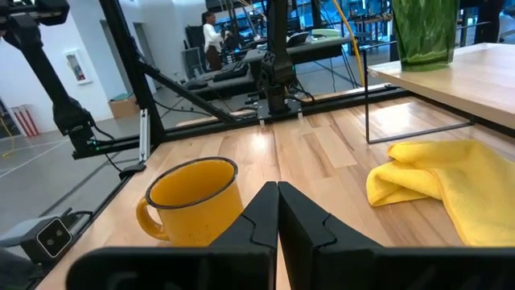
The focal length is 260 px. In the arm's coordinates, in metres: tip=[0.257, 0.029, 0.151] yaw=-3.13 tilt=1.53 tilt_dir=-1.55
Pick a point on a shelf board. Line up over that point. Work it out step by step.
Shelf board: pixel (459, 72)
Going straight down, the gripper lands: below the picture
Gap right in the picture ≈ 0.237 m
Gap up in the picture ≈ 0.230 m
Picture right, in the arm's axes = (cos(yaw), sin(yaw)) = (cos(-3.13), sin(-3.13)) = (-1.000, -0.012)
Picture up, in the arm's axes = (-sin(yaw), cos(yaw)) = (0.012, -1.000)
Move = gap right × picture right + gap up × picture up = 0.237 × (-1.000, -0.012) + 0.230 × (0.012, -1.000) = (-0.234, -0.233) m
Goal = tip + move = (0.257, 0.029) + (-0.234, -0.233) = (0.023, -0.204) m
Distance to move = √((-0.234)² + (-0.233)²) = 0.330 m
Already lined up (within 0.02 m)? 0.330 ≥ 0.02, so no
